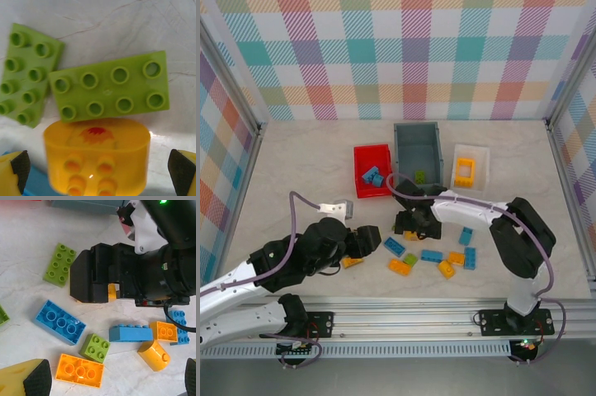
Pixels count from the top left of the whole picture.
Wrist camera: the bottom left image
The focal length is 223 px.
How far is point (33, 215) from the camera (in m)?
0.338
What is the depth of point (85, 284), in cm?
24.1
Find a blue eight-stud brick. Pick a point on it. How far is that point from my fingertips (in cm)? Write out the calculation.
Where the fingertips would meet: at (118, 371), depth ≈ 9.3 cm
Blue eight-stud brick: at (60, 322), depth ≈ 29.8 cm
Forward = object depth − fingertip depth = 29.8 − 9.3 = 20.5 cm
Right of the fingertips ≈ -7.6 cm
Down from the fingertips ≈ 1.2 cm
Straight-line distance = √(forward² + right² + down²) = √(20.5² + (-7.6)² + 1.2²) = 21.9 cm
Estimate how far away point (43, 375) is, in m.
0.084
